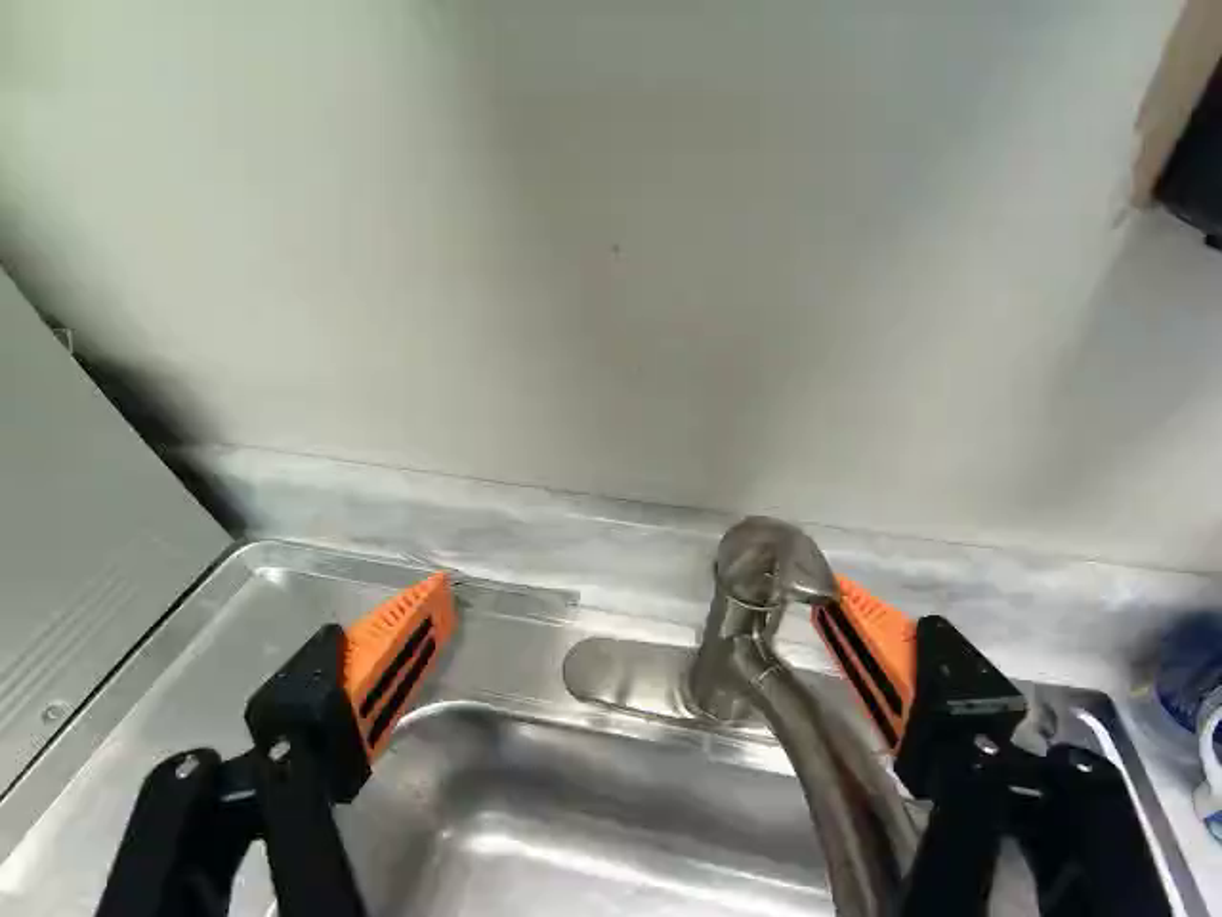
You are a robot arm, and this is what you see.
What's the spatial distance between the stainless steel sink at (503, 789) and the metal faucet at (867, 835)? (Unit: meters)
approximately 0.399 metres
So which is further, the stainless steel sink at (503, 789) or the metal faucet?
the stainless steel sink
